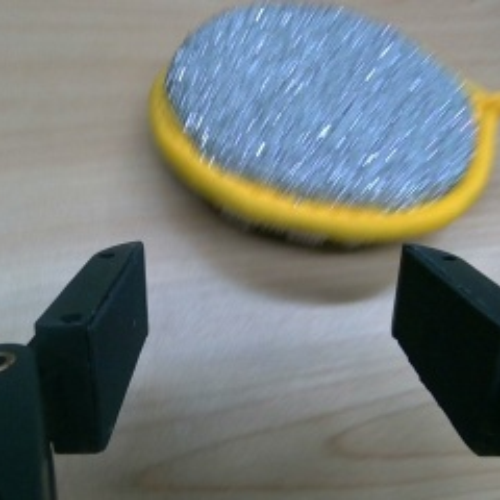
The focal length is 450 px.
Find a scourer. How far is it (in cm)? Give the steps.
Location: (321, 130)
Endpoints: (175, 55), (474, 201)
Apparent size = sqrt((474 - 175)^2 + (201 - 55)^2) = 333 px
True size ≈ 11.1 cm
Depth = focal length * true size / apparent size = 450 * 11.1 / 333 = 15.0 cm
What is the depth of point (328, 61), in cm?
15.9
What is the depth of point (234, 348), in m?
0.13
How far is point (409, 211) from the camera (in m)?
0.13
